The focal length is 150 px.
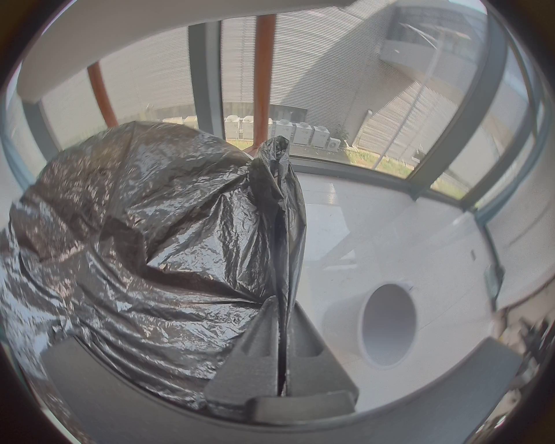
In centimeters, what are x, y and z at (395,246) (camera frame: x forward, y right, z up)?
(72.5, 67.8, -13.8)

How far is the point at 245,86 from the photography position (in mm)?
495

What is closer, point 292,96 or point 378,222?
point 292,96

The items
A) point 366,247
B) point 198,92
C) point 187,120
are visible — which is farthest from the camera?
point 366,247

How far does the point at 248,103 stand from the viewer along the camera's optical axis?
1.837 feet

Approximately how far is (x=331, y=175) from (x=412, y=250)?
0.709 meters

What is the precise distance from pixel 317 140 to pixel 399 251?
0.783 m

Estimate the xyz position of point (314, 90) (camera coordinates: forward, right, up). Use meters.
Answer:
(0.522, 0.166, 0.585)

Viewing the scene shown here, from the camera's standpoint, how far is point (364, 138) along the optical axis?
72.5 centimetres

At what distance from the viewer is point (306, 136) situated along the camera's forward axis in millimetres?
725

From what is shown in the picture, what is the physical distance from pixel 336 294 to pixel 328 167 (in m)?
0.710

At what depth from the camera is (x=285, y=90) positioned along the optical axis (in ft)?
1.717

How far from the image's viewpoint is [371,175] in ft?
3.020

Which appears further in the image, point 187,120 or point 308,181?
point 308,181

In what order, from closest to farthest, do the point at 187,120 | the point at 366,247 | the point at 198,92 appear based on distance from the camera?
1. the point at 198,92
2. the point at 187,120
3. the point at 366,247

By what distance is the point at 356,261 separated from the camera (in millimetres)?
636

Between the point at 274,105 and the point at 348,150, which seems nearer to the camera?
the point at 274,105

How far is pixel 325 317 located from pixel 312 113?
0.882 m

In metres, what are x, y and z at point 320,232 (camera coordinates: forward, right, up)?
(0.689, 0.204, -0.044)

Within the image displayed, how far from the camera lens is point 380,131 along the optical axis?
67.5 centimetres

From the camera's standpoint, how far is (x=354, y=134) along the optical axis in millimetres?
707

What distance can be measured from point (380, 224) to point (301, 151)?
634 mm

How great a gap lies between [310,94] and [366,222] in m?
0.716
